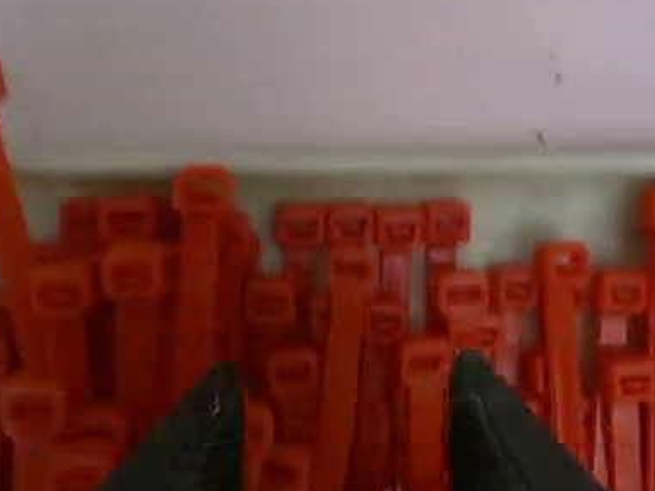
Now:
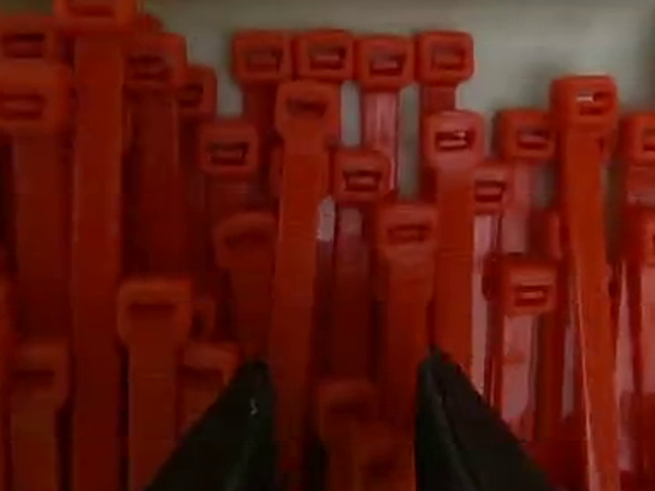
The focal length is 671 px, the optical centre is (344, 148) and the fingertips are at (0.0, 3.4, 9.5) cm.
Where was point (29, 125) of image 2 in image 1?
[137, 293]
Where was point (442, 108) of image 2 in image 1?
[447, 267]
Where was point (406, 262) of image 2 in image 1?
[423, 388]
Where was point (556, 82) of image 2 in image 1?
[538, 246]
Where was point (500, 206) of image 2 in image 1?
[493, 348]
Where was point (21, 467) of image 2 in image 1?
out of view
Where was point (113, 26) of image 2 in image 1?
[215, 213]
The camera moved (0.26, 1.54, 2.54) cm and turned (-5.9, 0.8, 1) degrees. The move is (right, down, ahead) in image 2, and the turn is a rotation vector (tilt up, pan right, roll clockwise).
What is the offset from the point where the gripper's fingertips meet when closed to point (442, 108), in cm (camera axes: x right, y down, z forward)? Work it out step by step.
In image 1: (447, 267)
Lens distortion: small
Corrected for the turn = (447, 267) rotated by (5.9, -0.8, -1) degrees = (438, 195)
Parallax in y = 195 - 108 = 87 px
Pixels from centre = 195 - 148 = 47 px
Depth = (focal length * move down - pixels from centre * move ahead) / parallax = (671 * 1.54 - 47 * 2.54) / 87 = (1033.34 - 119.38) / 87 = 913.96 / 87 = 10.5 cm
Right of the camera = (x - centre x) * depth / focal length = (442 - 344) * 10.5 / 671 = 1.5 cm
Down from the camera = (y - centre y) * depth / focal length = (108 - 148) * 10.5 / 671 = -0.6 cm
From the fingertips = (right, down, depth) - fingertips = (1.5, -0.6, 10.5) - (0.0, 3.4, 9.5) = (1.5, -4.0, 1.0) cm
If I closed now, would that point be between the fingertips? no
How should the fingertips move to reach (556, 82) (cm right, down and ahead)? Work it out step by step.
In image 1: (538, 246)
Lens distortion: small
Corrected for the turn = (538, 246) rotated by (5.9, -0.8, -1) degrees = (527, 173)
Parallax in y = 173 - 82 = 91 px
Pixels from centre = 173 - 148 = 25 px
Depth = (focal length * move down - pixels from centre * move ahead) / parallax = (671 * 1.54 - 25 * 2.54) / 91 = (1033.34 - 63.5) / 91 = 969.84 / 91 = 10.7 cm
Right of the camera = (x - centre x) * depth / focal length = (556 - 344) * 10.7 / 671 = 3.4 cm
Down from the camera = (y - centre y) * depth / focal length = (82 - 148) * 10.7 / 671 = -1.1 cm
From the fingertips = (right, down, depth) - fingertips = (3.4, -1.1, 10.7) - (0.0, 3.4, 9.5) = (3.4, -4.5, 1.2) cm
If I closed now, would that point be between the fingertips? no
